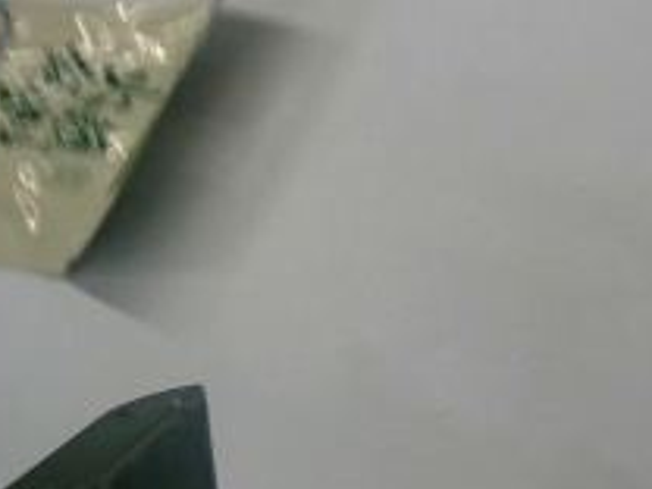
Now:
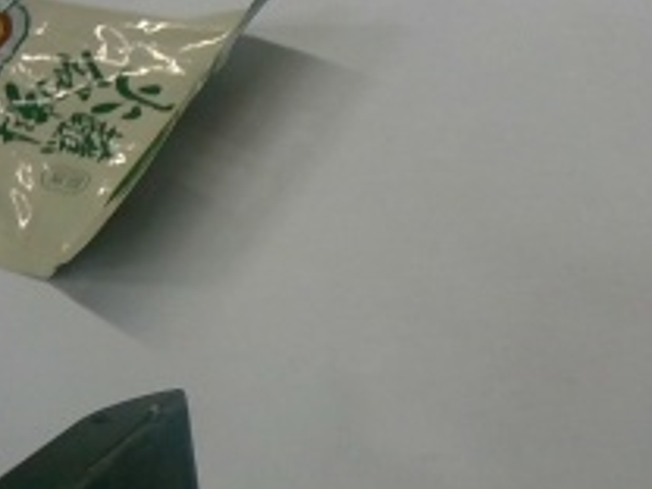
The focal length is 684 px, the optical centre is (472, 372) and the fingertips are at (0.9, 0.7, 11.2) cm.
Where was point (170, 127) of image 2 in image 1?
[159, 113]
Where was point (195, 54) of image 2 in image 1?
[177, 32]
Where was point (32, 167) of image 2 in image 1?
[33, 166]
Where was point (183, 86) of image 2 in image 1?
[168, 67]
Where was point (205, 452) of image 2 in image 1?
[223, 445]
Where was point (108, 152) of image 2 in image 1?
[103, 143]
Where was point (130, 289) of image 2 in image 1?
[140, 278]
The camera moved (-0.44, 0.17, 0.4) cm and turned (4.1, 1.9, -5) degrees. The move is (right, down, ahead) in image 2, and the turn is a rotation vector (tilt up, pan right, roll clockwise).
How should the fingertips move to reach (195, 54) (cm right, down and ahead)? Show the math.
Same point in image 1: (177, 32)
Lens distortion: small
Without the rotation = (177, 32) rotated by (-4.1, -1.9, 5) degrees = (188, 62)
Disparity in y = 62 − 54 = 8 px, too small to triangulate
Depth ≈ 24.6 cm
Right of the camera = (x − centre x) × depth ÷ focal length = (195 − 472) × 24.6 ÷ 684 = -10.0 cm
Down from the camera = (y − centre y) × depth ÷ focal length = (54 − 372) × 24.6 ÷ 684 = -11.4 cm
From the fingertips = (right, down, depth) − fingertips = (-10.0, -11.4, 24.6) − (0.9, 0.7, 11.2) = (-10.9, -12.1, 13.4) cm
Would the fingertips close on that exact spot? no
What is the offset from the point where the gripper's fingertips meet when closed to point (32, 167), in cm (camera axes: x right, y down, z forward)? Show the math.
Same point in image 1: (33, 166)
Lens distortion: small
Without the rotation = (33, 166) rotated by (-4.1, -1.9, 5) degrees = (28, 176)
Disparity in y = 176 − 167 = 9 px, too small to triangulate
Depth ≈ 22.0 cm
Right of the camera ≈ -14.3 cm
Down from the camera ≈ -6.7 cm
From the fingertips = (right, down, depth) − fingertips = (-14.3, -6.7, 22.0) − (0.9, 0.7, 11.2) = (-15.2, -7.4, 10.8) cm
Would the fingertips close on that exact spot? no
